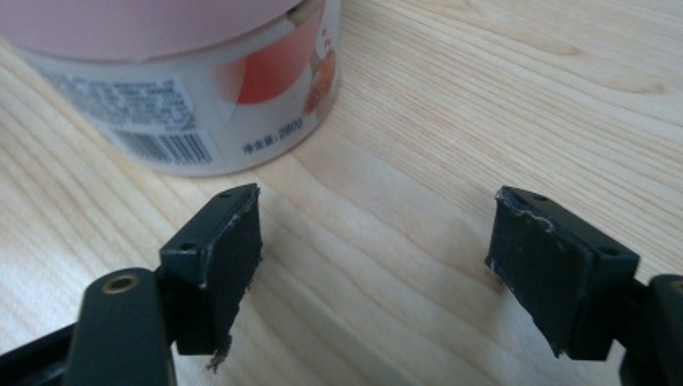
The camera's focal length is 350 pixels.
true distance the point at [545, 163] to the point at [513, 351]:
7 cm.
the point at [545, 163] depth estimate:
12 cm.
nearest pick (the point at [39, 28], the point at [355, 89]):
The point at [39, 28].
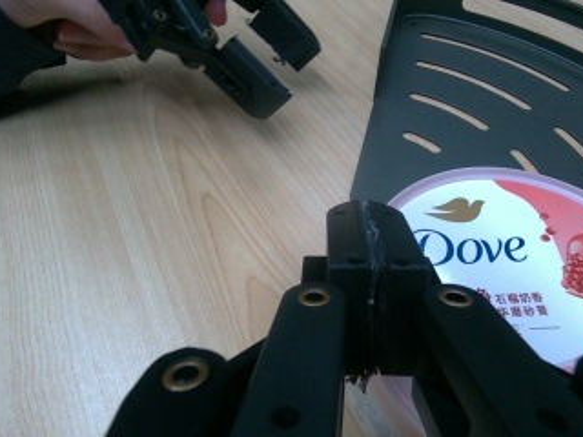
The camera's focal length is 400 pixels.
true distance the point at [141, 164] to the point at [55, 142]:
6 cm.
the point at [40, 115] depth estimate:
27 cm.
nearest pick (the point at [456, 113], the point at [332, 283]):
The point at [332, 283].
